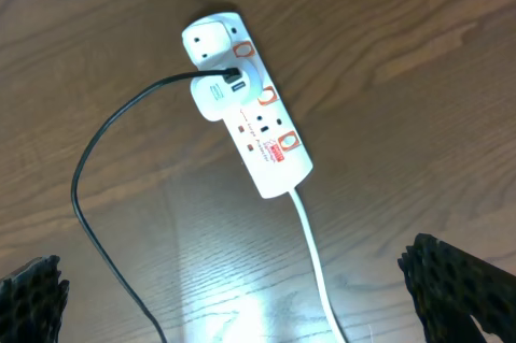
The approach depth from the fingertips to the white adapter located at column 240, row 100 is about 25.8 centimeters.
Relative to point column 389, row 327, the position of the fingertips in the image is higher.
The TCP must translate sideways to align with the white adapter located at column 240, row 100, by 1.9 centimeters right.
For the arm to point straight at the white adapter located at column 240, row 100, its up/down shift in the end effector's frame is 2.9 centimeters down.
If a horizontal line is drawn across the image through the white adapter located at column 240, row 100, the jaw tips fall below it.
